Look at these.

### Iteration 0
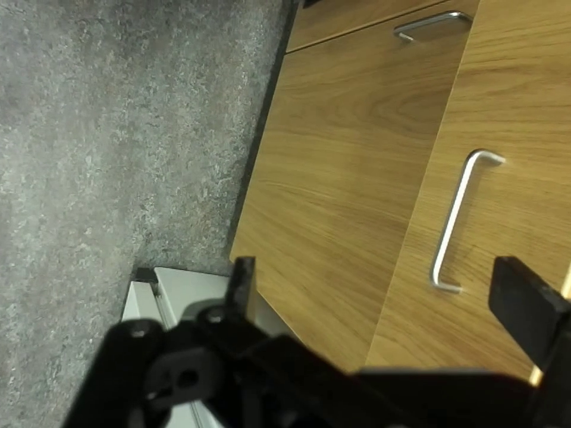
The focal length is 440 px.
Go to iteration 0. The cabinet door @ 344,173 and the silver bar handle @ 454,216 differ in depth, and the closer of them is the silver bar handle.

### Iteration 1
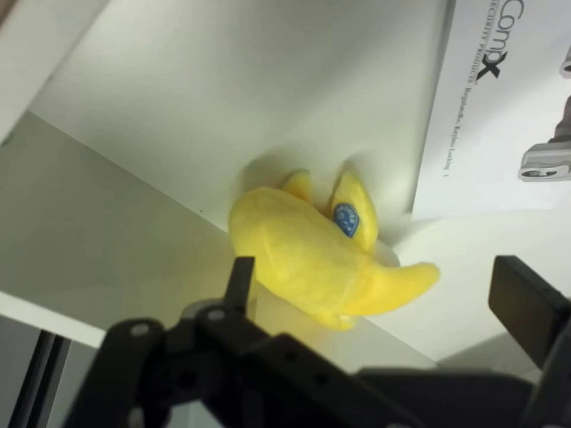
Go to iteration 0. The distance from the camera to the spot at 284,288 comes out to 67cm.
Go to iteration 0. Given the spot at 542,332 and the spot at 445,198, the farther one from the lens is the spot at 445,198.
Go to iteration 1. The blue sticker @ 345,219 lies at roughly 23cm from the camera.
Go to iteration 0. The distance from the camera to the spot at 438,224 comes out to 36cm.
